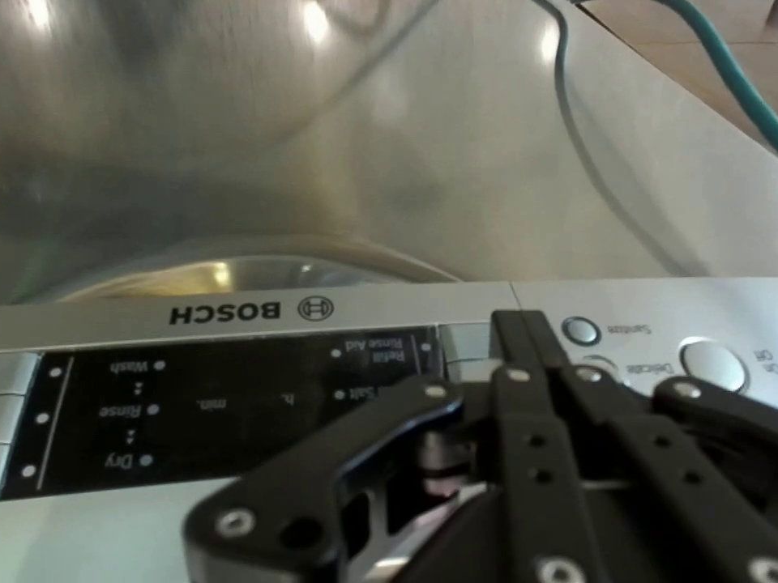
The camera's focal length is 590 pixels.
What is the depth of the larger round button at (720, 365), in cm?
18.5
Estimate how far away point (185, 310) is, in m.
0.19
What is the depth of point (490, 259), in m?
0.26
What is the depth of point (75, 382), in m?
0.17
